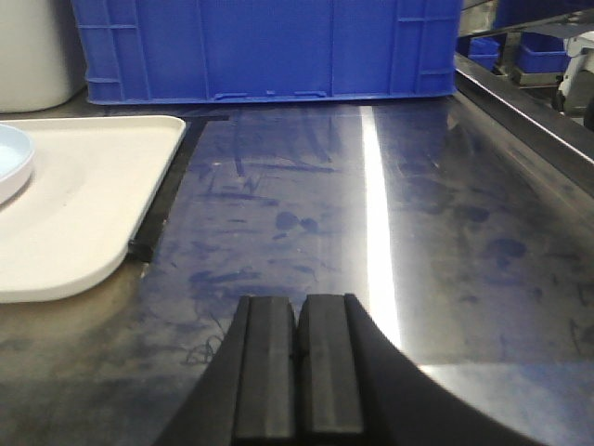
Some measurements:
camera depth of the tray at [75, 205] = 30.0 centimeters.
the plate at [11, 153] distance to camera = 36.6 centimeters.
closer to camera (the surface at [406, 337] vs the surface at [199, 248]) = The surface at [406, 337].
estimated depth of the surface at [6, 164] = 34.8 centimeters.
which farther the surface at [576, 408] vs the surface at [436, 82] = The surface at [436, 82].
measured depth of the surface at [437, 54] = 48.5 centimeters.
